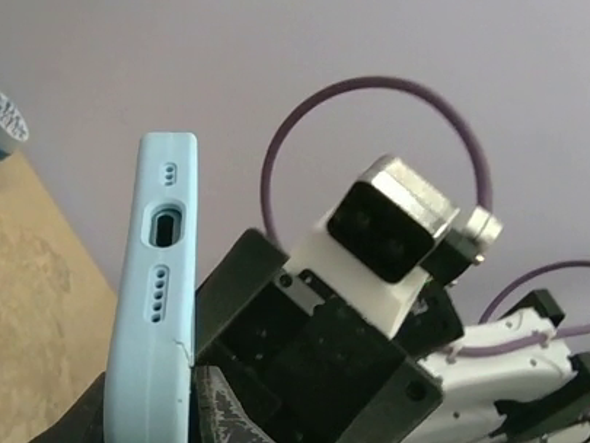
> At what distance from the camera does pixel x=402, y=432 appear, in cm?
Pixel x=402, y=432 sits about 24.6 cm away.
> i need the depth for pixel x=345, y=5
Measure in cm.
Close to 73.3 cm.
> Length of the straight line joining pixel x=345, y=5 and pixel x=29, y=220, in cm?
I get 42.4 cm.
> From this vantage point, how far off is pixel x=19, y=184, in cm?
67.8 cm or so.
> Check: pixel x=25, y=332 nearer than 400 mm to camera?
no
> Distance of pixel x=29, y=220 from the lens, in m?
0.654 m.
